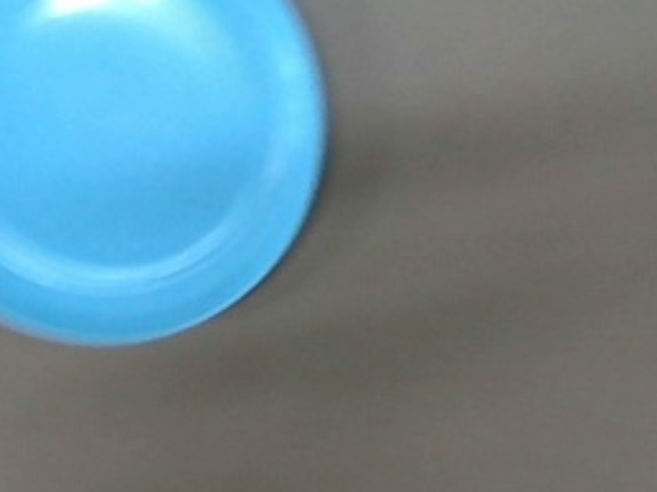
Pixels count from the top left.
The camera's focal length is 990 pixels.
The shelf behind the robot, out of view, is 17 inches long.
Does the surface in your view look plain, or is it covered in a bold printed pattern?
Plain, with soft shadows
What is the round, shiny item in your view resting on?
It is resting on a grey-brown surface.
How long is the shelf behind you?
17 inches
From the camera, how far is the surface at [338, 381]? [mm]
481mm
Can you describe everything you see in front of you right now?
I see part of a glossy, round blue dish, like a plate, in the upper left, cut off by the edge of the view. It sits on a plain grey-brown surface with soft shadows. The rest of the surface is empty.
